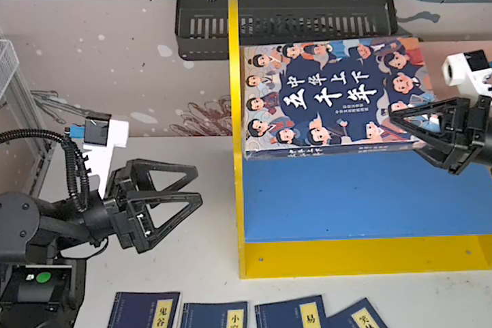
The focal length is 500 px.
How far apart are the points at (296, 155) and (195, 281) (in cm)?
46.6
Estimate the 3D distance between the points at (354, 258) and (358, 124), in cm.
46.5
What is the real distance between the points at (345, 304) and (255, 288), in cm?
17.5
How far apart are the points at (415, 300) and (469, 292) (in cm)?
11.8
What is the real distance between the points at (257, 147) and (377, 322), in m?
0.483
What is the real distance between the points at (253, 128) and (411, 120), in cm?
19.1
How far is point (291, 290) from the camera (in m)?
0.966
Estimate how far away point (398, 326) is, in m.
0.913
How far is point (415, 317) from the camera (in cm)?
92.5
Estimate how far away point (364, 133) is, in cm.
59.6
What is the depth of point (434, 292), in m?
0.967
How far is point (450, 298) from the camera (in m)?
0.959
